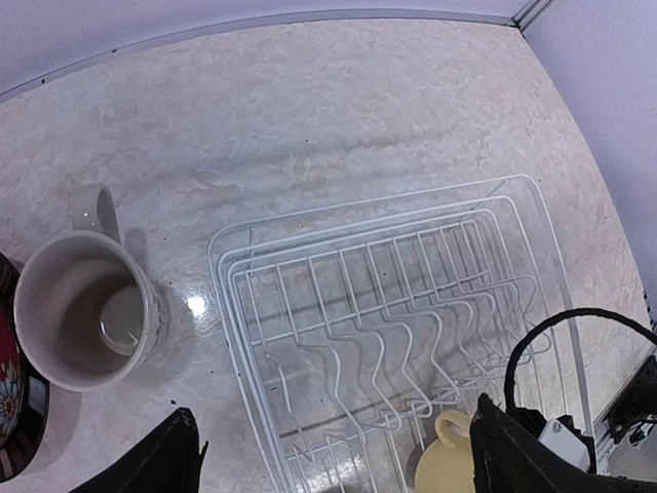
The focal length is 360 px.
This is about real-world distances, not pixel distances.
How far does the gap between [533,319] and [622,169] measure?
1.421ft

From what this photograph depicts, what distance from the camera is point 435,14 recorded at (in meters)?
0.536

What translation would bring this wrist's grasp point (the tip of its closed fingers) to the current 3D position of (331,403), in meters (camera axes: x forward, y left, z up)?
(0.234, 0.000, -0.099)

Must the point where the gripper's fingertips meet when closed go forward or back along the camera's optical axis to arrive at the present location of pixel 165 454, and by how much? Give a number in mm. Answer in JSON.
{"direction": "back", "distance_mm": 21}

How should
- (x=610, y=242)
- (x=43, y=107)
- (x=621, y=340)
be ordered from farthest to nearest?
(x=610, y=242) > (x=621, y=340) > (x=43, y=107)

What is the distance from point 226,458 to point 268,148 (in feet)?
1.033

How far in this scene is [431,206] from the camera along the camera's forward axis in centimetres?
41.1

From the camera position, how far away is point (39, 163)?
0.984 feet

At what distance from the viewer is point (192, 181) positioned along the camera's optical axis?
344mm

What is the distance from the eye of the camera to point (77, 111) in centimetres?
32.4

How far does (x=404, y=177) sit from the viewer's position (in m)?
0.411

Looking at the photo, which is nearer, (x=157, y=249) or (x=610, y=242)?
(x=157, y=249)

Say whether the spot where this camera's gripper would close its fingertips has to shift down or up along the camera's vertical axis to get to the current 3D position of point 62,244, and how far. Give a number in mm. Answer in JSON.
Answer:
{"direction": "up", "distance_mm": 52}

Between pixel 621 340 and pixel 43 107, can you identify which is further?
pixel 621 340

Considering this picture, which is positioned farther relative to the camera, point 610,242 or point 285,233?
point 610,242

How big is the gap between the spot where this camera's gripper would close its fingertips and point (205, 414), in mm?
253

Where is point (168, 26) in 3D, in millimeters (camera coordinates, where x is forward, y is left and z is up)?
(386, 213, 292)

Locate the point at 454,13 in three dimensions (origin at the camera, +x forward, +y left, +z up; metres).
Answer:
(0.556, -0.233, 0.437)

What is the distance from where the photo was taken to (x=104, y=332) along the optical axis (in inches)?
10.90

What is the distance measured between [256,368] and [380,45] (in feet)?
1.459

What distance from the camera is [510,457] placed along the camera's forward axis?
67 millimetres

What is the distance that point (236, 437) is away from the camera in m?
0.297

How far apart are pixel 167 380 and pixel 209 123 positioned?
265 millimetres

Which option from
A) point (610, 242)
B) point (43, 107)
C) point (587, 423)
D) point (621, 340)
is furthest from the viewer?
point (610, 242)

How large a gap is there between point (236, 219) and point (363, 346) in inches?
6.99

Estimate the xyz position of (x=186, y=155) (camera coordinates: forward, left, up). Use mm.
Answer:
(348, 148, 95)

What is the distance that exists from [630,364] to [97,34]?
0.967 metres
